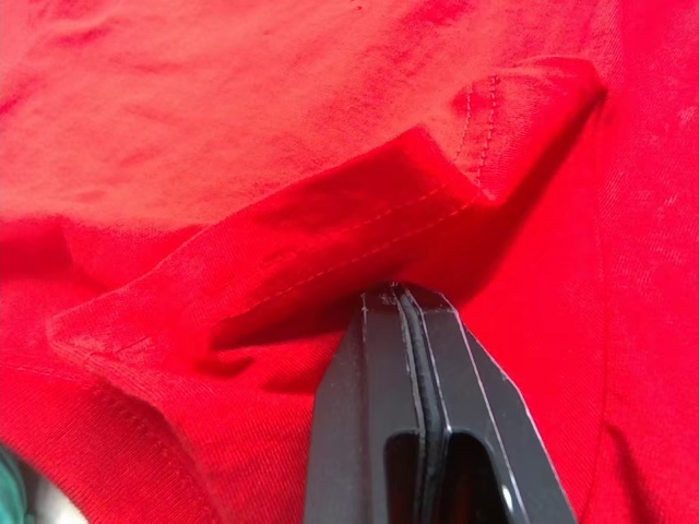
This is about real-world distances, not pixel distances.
what is distance between point (24,254) and point (12,170) ~1.6 in
6.2 in — is point (179,253) closer than that to the camera? Yes or no? yes
Which sits closer to the camera, point (12,170) or point (604,305), in this frame? point (604,305)
I'm wondering how far point (179,253) is from point (449,356). ~2.2 in
What distance is point (449,356) from the camera at? ~2.6 in
Depth order question: does point (333,415) come after point (203,104) going away from the camera? Yes or no? no
Measure how far point (333,415) and point (604,305) are from each other. ~2.3 in
